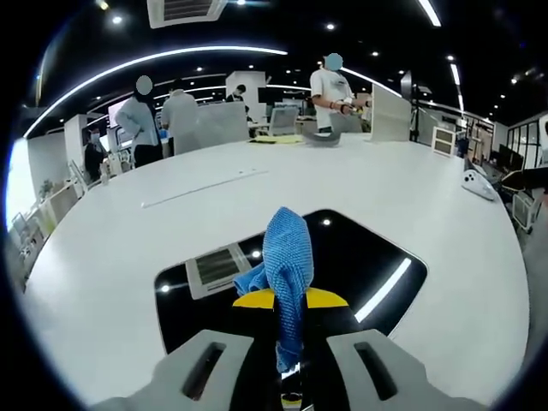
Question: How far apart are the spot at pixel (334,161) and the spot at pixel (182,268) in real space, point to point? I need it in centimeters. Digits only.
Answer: 45.8

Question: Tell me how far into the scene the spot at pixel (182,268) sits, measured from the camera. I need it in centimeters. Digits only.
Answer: 15.0

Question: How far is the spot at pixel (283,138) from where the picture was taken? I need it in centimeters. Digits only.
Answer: 92.2

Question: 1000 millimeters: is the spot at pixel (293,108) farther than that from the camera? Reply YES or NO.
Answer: YES

